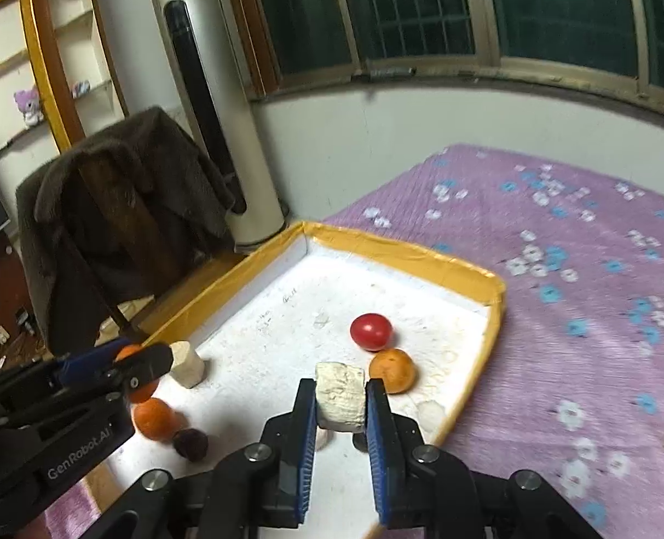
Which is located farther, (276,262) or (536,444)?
(276,262)

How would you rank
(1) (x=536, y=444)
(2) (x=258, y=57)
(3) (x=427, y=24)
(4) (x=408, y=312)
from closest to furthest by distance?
(1) (x=536, y=444), (4) (x=408, y=312), (3) (x=427, y=24), (2) (x=258, y=57)

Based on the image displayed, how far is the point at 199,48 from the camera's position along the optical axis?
131.9 cm

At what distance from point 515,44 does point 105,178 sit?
1.435 meters

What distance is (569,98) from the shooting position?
0.818 metres

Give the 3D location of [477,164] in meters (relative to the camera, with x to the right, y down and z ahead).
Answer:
(0.238, -0.179, 0.505)

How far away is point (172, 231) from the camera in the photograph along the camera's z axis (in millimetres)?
918

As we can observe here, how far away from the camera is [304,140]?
176.2 cm

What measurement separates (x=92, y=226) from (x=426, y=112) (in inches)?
48.94

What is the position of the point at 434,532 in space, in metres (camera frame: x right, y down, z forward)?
(0.019, 0.048, 0.046)

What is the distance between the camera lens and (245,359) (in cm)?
26.8

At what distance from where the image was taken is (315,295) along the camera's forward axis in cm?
31.7

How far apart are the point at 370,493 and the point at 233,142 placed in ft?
5.886

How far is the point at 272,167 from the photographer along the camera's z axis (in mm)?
2075

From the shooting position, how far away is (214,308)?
0.295 metres

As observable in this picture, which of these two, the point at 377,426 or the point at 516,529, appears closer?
the point at 516,529

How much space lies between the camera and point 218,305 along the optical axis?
298mm

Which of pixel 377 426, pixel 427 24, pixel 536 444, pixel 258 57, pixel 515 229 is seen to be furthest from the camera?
pixel 258 57

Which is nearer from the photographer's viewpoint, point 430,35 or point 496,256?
point 496,256

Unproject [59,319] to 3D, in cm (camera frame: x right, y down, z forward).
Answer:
(-66.6, 10.0, 61.8)

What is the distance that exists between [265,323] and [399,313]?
0.119m

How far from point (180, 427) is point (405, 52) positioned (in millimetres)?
1658

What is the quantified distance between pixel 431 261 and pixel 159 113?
88.4 cm
